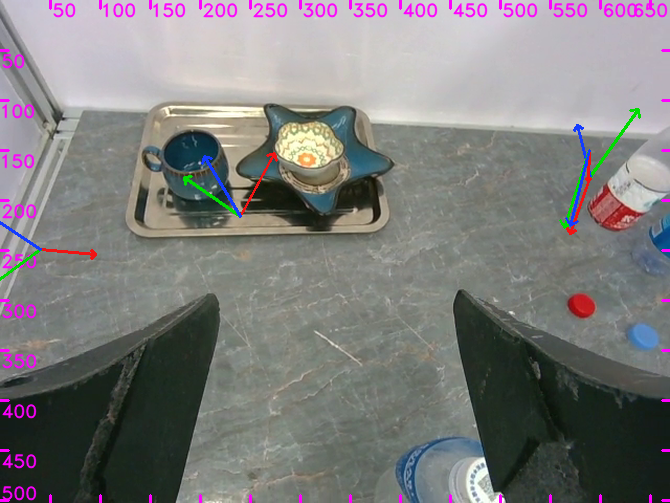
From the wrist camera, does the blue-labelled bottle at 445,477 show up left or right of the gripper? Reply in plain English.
I'd say right.
